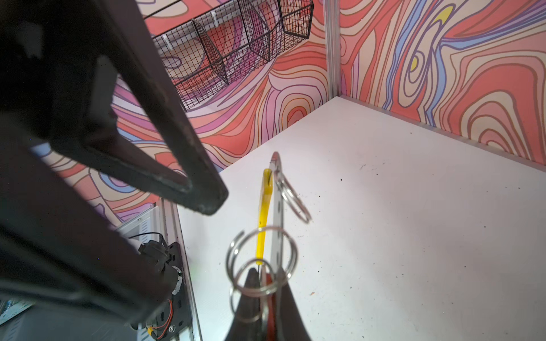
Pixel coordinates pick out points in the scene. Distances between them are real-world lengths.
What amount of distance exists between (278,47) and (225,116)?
25.9 centimetres

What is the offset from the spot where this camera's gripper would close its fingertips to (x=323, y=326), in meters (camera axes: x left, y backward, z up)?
(-0.104, -0.223, -0.193)

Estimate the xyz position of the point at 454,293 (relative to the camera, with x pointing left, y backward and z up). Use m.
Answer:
(-0.299, -0.296, -0.180)

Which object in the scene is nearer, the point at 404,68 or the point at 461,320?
the point at 461,320

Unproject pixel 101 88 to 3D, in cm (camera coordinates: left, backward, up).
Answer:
(5.8, -6.9, 2.8)

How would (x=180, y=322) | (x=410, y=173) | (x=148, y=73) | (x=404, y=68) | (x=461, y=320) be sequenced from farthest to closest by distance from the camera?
(x=404, y=68) → (x=410, y=173) → (x=180, y=322) → (x=461, y=320) → (x=148, y=73)

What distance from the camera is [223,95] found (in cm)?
60.5

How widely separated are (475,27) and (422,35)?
0.10 meters

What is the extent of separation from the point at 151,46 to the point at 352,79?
78.7 cm

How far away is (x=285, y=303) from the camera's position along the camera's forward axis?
0.226 feet

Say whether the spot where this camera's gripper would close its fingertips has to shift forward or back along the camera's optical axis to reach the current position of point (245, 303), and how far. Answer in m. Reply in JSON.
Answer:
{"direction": "back", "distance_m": 0.024}

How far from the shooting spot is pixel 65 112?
7.2 cm

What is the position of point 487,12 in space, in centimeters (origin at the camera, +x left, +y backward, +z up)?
(-42.9, -36.5, 28.1)

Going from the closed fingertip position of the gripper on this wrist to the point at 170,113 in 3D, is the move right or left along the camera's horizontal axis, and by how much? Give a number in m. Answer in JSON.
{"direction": "left", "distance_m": 0.029}

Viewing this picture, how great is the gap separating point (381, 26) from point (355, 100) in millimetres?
229

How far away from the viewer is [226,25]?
0.50m

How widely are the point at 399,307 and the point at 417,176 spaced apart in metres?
0.27

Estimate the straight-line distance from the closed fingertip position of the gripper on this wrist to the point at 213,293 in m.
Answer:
0.38

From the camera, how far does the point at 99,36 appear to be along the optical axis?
0.06m

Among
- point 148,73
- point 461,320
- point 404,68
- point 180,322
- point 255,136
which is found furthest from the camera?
point 255,136

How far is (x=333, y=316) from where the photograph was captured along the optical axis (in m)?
0.32

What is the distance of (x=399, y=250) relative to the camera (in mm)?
355

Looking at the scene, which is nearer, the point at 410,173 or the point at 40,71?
the point at 40,71

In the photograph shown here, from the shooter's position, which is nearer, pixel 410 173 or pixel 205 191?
pixel 205 191

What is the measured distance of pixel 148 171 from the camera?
7.7 cm

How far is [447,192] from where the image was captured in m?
0.40

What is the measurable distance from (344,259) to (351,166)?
239mm
